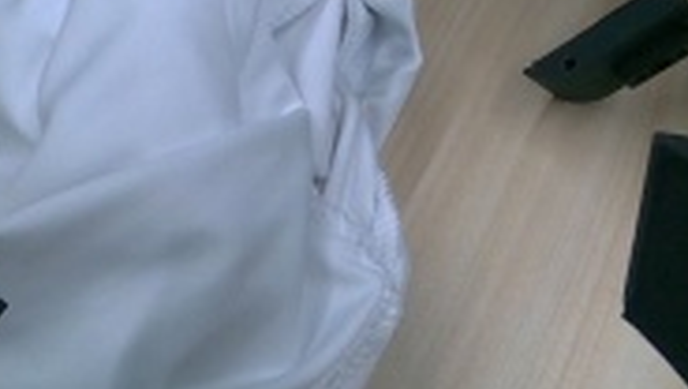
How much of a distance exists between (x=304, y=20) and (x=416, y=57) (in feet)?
0.150

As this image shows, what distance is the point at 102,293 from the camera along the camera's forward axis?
0.124 m

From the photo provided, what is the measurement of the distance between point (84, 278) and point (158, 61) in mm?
39

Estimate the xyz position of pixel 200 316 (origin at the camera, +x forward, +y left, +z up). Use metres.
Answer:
(0.129, 0.023, -0.019)

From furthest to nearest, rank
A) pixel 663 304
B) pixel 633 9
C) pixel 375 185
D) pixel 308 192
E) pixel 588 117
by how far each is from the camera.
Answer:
pixel 588 117 → pixel 633 9 → pixel 375 185 → pixel 308 192 → pixel 663 304

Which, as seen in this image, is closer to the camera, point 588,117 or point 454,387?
point 454,387

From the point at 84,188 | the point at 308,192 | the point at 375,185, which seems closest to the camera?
the point at 84,188

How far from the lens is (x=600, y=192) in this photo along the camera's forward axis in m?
0.219

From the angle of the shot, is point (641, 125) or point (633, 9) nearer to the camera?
point (633, 9)

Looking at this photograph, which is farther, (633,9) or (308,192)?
(633,9)

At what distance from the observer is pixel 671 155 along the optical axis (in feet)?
0.308

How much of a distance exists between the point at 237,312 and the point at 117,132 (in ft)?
0.116

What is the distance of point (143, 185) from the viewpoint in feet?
0.410

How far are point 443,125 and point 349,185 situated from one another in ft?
0.207

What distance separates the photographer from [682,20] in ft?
0.651

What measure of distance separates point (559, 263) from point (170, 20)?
0.117 meters

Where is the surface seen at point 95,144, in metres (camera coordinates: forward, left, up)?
(0.128, 0.041, 0.008)

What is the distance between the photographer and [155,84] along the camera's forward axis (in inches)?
5.27

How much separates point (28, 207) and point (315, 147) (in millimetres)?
60

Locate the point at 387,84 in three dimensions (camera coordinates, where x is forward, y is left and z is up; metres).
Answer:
(0.201, -0.010, 0.027)

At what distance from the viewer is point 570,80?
8.26 inches

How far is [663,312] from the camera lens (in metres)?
0.097

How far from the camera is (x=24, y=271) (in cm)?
12.0
